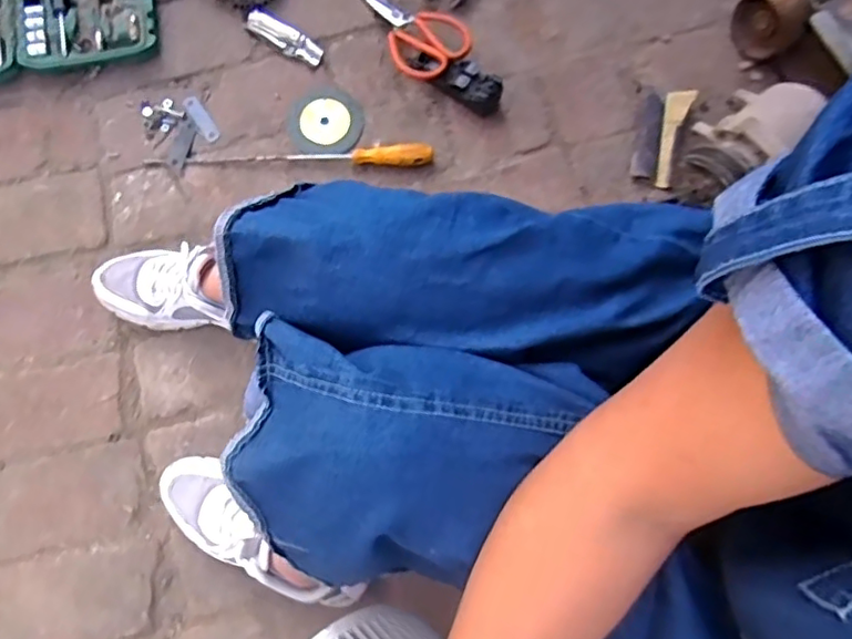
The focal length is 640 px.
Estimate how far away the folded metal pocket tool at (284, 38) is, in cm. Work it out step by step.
Opposite edges: (247, 14), (323, 62)
Real size across the view: about 12.6 cm
Size in the image = sqrt((323 - 247)^2 + (62 - 14)^2) = 90 px
Distance = focal length * real size / size in the image = 640 * 12.6 / 90 = 89.6 cm
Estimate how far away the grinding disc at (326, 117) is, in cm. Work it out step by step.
Opposite edges: (289, 122), (365, 122)
Real size across the view: about 10.6 cm
Size in the image = 365 - 289 = 76 px
Distance = focal length * real size / size in the image = 640 * 10.6 / 76 = 89.3 cm
